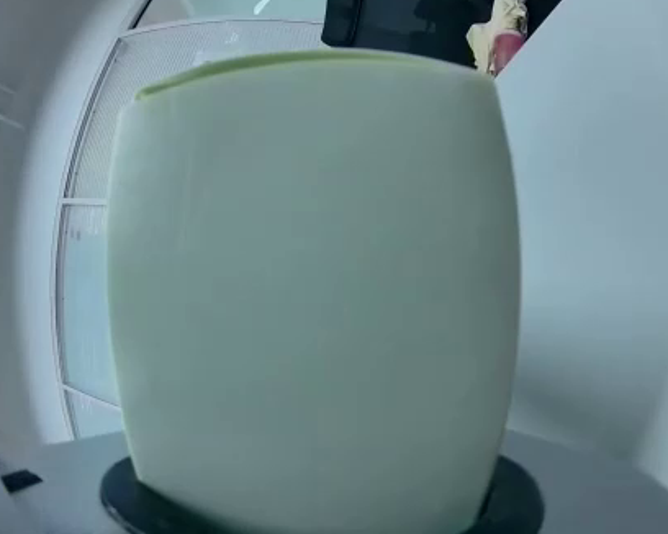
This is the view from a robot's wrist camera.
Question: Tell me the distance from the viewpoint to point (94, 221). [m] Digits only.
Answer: 0.899

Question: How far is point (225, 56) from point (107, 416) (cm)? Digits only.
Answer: 199.2

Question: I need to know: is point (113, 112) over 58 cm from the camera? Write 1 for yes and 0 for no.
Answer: 1

